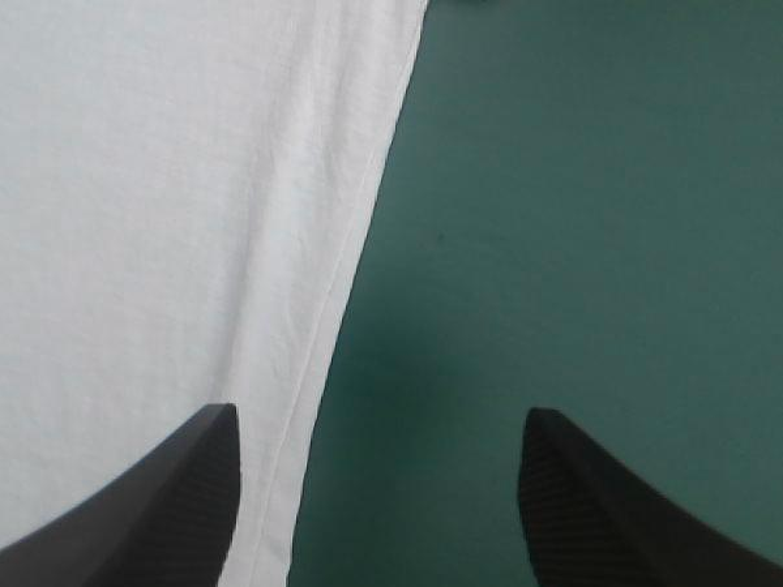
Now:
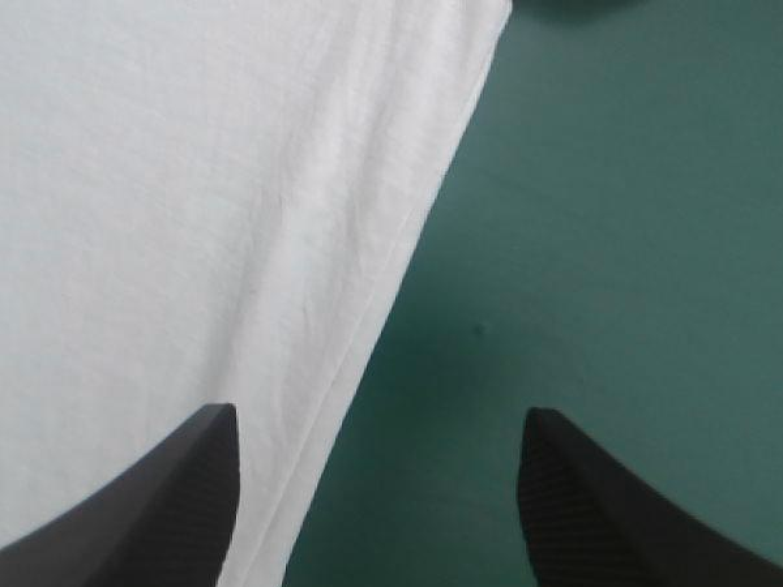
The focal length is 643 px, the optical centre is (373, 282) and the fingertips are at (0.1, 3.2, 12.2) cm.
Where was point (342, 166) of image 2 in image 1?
[316, 122]
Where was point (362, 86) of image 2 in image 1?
[324, 60]
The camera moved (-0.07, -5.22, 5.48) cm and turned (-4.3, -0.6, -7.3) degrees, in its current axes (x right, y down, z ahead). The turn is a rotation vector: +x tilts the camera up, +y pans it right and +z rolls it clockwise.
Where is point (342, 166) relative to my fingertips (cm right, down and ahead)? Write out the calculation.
Same point in image 1: (316, 122)
Lens distortion: small
Corrected for the turn = (316, 122) rotated by (4.3, 0.6, 7.3) degrees = (346, 64)
Disparity in y = 64 - 166 = -102 px
Pixels from centre = 64 - 282 = -218 px
Depth = (focal length * move down - pixels from centre * move ahead) / disparity = (643 * (-5.22) - (-218) * 5.48) / (-102) = (-3356.46 - (-1194.64)) / (-102) = -2161.82 / (-102) = 21.2 cm
Right of the camera = (x - centre x) * depth / focal length = (342 - 373) * 21.2 / 643 = -1.0 cm
Down from the camera = (y - centre y) * depth / focal length = (166 - 282) * 21.2 / 643 = -3.8 cm
From the fingertips = (right, down, depth) - fingertips = (-1.0, -3.8, 21.2) - (0.1, 3.2, 12.2) = (-1.1, -7.0, 9.0) cm
Would the fingertips close on that exact spot? no
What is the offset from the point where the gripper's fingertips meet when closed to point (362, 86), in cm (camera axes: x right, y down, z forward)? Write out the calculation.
Same point in image 1: (324, 60)
Lens distortion: small
Corrected for the turn = (324, 60) rotated by (4.3, 0.6, 7.3) degrees = (362, 1)
Disparity in y = 1 - 86 = -85 px
Pixels from centre = 1 - 282 = -281 px
Depth = (focal length * move down - pixels from centre * move ahead) / disparity = (643 * (-5.22) - (-281) * 5.48) / (-85) = (-3356.46 - (-1539.88)) / (-85) = -1816.58 / (-85) = 21.4 cm
Right of the camera = (x - centre x) * depth / focal length = (362 - 373) * 21.4 / 643 = -0.4 cm
Down from the camera = (y - centre y) * depth / focal length = (86 - 282) * 21.4 / 643 = -6.5 cm
From the fingertips = (right, down, depth) - fingertips = (-0.4, -6.5, 21.4) - (0.1, 3.2, 12.2) = (-0.5, -9.7, 9.2) cm
Would the fingertips close on that exact spot? no
